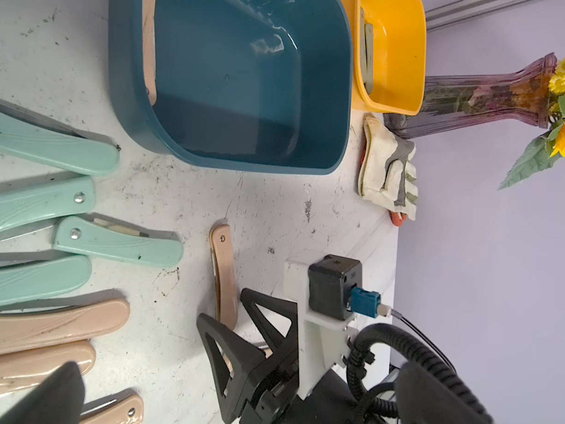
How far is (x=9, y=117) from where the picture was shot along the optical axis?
0.507ft

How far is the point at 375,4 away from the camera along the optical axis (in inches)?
18.57

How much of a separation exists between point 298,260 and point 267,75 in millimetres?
203

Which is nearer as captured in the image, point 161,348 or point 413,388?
point 413,388

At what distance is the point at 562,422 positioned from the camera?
62.7 centimetres

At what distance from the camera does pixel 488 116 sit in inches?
20.45

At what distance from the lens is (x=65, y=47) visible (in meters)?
0.18

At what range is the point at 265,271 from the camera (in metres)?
0.36

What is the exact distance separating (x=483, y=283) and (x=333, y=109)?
0.53m

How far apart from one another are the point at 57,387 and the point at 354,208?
481 mm

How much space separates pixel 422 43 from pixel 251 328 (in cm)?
47.7

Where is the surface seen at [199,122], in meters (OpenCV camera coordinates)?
(-0.074, -0.073, 0.266)

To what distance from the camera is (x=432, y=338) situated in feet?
2.44

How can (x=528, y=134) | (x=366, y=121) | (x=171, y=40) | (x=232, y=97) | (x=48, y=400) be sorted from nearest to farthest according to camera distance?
(x=48, y=400), (x=171, y=40), (x=232, y=97), (x=366, y=121), (x=528, y=134)

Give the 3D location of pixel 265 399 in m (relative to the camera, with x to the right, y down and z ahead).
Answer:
(-0.013, 0.121, 0.218)

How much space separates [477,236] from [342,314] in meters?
0.60

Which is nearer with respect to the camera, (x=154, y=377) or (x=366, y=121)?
(x=154, y=377)

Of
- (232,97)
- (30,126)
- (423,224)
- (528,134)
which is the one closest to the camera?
(30,126)

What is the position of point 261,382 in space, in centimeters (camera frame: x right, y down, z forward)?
(-1.7, 11.3, 22.3)

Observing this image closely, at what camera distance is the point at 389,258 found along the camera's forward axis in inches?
26.27

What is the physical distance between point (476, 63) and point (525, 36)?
77 mm

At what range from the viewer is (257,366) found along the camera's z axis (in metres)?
0.23

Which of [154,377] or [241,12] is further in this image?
[241,12]
